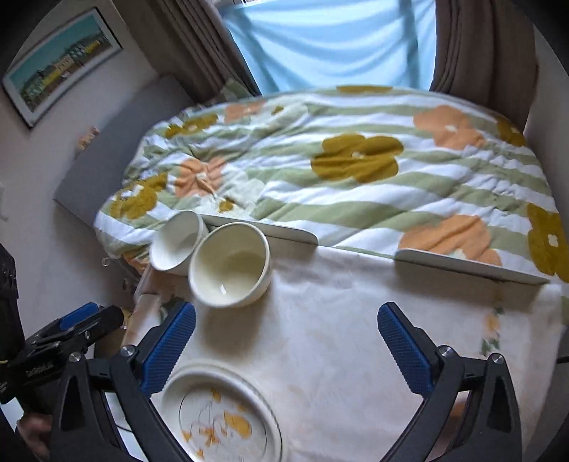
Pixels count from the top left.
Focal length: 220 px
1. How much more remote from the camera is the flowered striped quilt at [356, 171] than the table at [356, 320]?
around 32.5 cm
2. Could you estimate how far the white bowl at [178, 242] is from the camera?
around 35.7 cm
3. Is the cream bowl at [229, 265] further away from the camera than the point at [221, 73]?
no
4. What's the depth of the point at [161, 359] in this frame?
around 7.0 cm
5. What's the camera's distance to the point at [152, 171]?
around 79.1 cm
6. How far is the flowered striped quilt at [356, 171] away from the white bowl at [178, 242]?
around 47.7 cm
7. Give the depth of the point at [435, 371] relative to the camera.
around 5.4 cm
